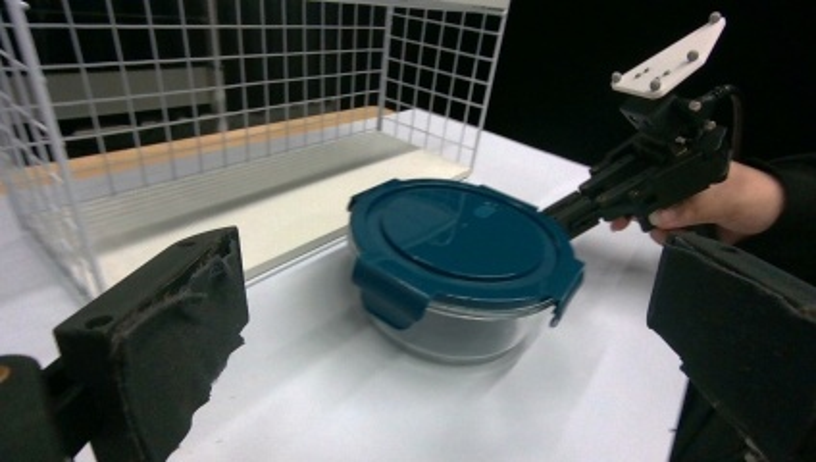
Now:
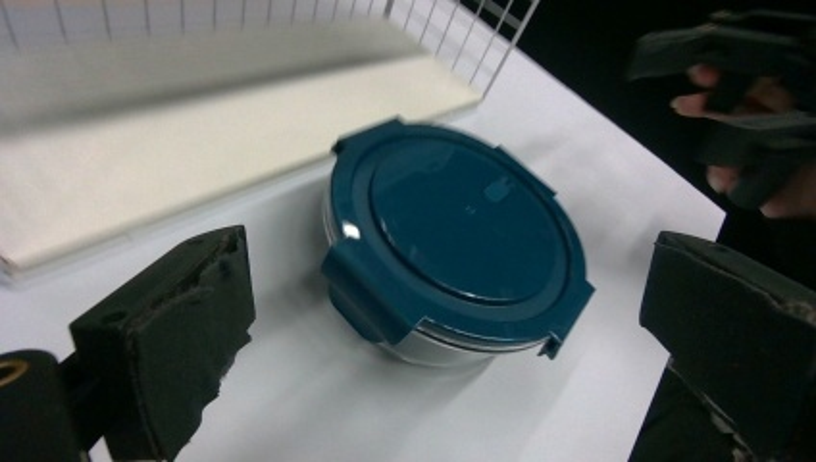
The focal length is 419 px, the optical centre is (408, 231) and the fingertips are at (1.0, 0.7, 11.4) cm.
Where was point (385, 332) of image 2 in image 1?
[410, 310]
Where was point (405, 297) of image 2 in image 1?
[420, 281]
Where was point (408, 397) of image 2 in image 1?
[450, 391]
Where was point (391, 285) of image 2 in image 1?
[408, 275]
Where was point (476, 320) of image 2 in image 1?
[484, 290]
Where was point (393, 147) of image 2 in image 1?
[395, 195]
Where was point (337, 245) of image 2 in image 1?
[362, 256]
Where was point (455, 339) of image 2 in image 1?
[470, 309]
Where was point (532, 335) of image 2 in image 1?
[536, 295]
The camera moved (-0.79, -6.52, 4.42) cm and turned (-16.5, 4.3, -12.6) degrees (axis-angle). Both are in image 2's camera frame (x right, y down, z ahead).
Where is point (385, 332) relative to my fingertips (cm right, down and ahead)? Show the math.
Same point in image 1: (410, 310)
Lens distortion: small
With the camera's turn undone = (410, 310) rotated by (16.5, -4.3, 12.6) degrees = (375, 184)
Disparity in y = 184 - 332 = -148 px
Pixels from centre = 184 - 231 = -47 px
Depth = (focal length * move down - pixels from centre * move ahead) / disparity = (419 * (-6.52) - (-47) * 4.42) / (-148) = (-2731.88 - (-207.74)) / (-148) = -2524.14 / (-148) = 17.1 cm
Right of the camera = (x - centre x) * depth / focal length = (385 - 408) * 17.1 / 419 = -0.9 cm
Down from the camera = (y - centre y) * depth / focal length = (332 - 231) * 17.1 / 419 = 4.1 cm
Offset = (right, down, depth) - fingertips = (-0.9, 4.1, 17.1) - (1.0, 0.7, 11.4) = (-1.9, 3.4, 5.7) cm
Would closing now pinch that exact spot? no
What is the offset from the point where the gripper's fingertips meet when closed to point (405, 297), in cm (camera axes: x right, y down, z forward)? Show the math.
Same point in image 1: (420, 281)
Lens distortion: small
With the camera's turn undone = (420, 281) rotated by (16.5, -4.3, 12.6) degrees = (391, 158)
Disparity in y = 158 - 297 = -139 px
Pixels from centre = 158 - 231 = -73 px
Depth = (focal length * move down - pixels from centre * move ahead) / disparity = (419 * (-6.52) - (-73) * 4.42) / (-139) = (-2731.88 - (-322.66)) / (-139) = -2409.22 / (-139) = 17.3 cm
Right of the camera = (x - centre x) * depth / focal length = (405 - 408) * 17.3 / 419 = -0.1 cm
Down from the camera = (y - centre y) * depth / focal length = (297 - 231) * 17.3 / 419 = 2.7 cm
Offset = (right, down, depth) - fingertips = (-0.1, 2.7, 17.3) - (1.0, 0.7, 11.4) = (-1.1, 2.0, 5.9) cm
Would closing now pinch that exact spot? no
